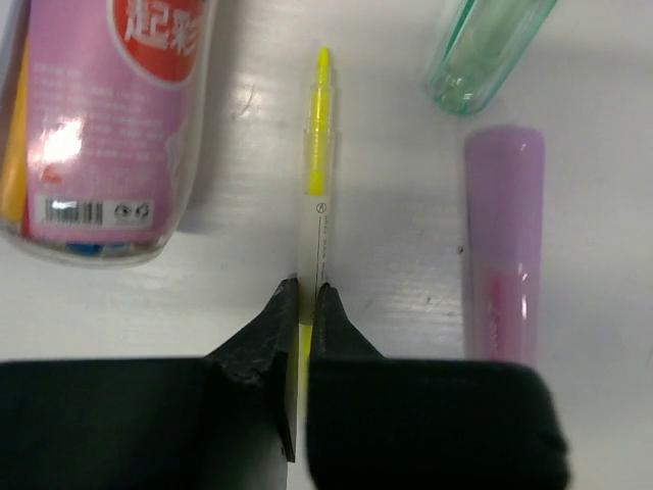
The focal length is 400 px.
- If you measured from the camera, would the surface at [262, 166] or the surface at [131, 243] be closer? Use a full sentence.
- The nearer to the camera, of the surface at [262, 166] and the surface at [131, 243], is the surface at [131, 243].
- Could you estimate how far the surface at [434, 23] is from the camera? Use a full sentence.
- The camera sees the surface at [434, 23] at a depth of 4.8 inches.
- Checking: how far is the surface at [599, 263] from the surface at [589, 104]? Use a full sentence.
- The 3D distance between the surface at [599, 263] and the surface at [589, 104] comes to 2.4 inches.
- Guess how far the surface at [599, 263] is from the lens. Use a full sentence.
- From where the picture was taken, the surface at [599, 263] is about 6.0 inches away.
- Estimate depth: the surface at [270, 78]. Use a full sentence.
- The range from the camera to the surface at [270, 78] is 5.0 inches.
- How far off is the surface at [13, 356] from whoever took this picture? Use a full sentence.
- Measured from the camera, the surface at [13, 356] is 6.1 inches away.
